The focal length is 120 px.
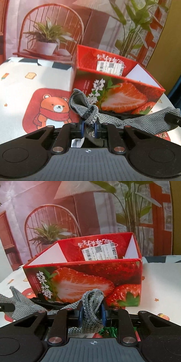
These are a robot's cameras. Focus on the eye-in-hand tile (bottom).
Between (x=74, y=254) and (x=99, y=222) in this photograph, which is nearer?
(x=74, y=254)

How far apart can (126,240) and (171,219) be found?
0.328 m

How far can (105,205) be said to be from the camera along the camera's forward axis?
1.900 ft

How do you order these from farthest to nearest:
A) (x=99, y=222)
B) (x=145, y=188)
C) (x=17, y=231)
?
(x=17, y=231), (x=99, y=222), (x=145, y=188)

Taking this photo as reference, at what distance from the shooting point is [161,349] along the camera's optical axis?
43 millimetres

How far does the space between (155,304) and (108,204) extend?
0.519 m

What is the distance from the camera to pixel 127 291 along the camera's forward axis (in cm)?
27.5

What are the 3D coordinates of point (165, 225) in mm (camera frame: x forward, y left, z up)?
(531, -384, 241)

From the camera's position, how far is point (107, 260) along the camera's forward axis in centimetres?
24.9

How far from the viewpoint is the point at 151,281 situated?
1.194 feet

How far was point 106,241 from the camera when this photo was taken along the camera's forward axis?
0.458 meters

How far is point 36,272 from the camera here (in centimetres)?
31.7

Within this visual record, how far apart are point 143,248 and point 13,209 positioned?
90.5 centimetres

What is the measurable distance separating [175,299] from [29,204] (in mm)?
893

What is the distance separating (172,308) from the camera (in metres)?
0.254

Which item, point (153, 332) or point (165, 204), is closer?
point (153, 332)

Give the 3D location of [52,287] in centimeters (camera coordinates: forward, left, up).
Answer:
(32.8, 10.2, -4.4)

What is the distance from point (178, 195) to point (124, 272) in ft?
1.805

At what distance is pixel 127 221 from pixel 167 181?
1.063ft

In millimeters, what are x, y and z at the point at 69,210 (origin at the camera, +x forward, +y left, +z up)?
(635, 116, 338)

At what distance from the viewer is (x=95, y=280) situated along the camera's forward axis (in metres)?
0.280

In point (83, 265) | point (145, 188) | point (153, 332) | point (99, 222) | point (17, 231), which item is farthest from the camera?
point (17, 231)

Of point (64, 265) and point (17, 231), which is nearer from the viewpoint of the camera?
point (64, 265)
